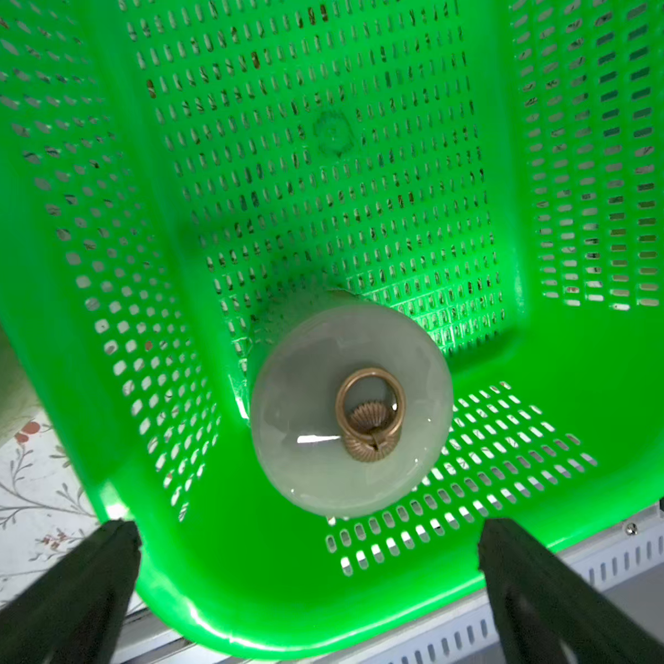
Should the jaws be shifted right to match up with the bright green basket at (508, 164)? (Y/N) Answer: Y.
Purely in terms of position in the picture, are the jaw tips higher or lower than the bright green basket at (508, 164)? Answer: Lower.
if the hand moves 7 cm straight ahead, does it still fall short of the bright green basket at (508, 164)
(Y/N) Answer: Y.
